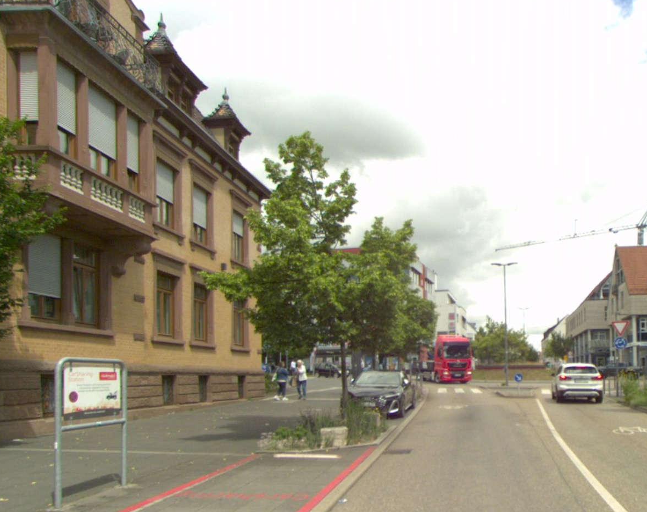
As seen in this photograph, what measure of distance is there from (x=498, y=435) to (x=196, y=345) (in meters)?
11.4

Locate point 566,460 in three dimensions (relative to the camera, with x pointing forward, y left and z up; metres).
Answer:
(7.15, -3.96, -3.27)

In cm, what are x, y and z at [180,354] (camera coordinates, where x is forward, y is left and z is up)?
(1734, 427, -320)

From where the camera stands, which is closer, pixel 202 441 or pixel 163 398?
pixel 202 441

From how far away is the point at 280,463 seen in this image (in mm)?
8488

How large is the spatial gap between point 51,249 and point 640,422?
14767 mm

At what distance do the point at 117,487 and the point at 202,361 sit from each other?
11095mm

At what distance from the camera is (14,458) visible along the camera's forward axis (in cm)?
987

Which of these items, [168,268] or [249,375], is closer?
[168,268]

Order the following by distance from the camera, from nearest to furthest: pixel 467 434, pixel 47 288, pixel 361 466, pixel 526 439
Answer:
pixel 361 466
pixel 526 439
pixel 467 434
pixel 47 288

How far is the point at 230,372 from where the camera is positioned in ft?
65.4

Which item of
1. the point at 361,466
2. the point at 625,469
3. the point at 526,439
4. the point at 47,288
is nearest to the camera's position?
the point at 625,469

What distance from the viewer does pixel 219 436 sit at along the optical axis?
39.6 ft

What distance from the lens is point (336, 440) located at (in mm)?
9481

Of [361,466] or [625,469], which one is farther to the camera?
[361,466]

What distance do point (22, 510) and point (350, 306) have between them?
20.8 feet

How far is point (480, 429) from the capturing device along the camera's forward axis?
11.7 meters

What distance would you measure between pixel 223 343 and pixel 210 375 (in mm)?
1606

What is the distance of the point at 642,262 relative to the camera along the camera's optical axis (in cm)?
5491

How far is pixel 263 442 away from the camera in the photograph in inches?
432

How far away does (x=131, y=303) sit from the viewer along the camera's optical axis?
50.6 feet

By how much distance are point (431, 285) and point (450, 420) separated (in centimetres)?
6360

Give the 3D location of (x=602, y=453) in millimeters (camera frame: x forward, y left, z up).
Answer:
(7427, -4814, -3339)
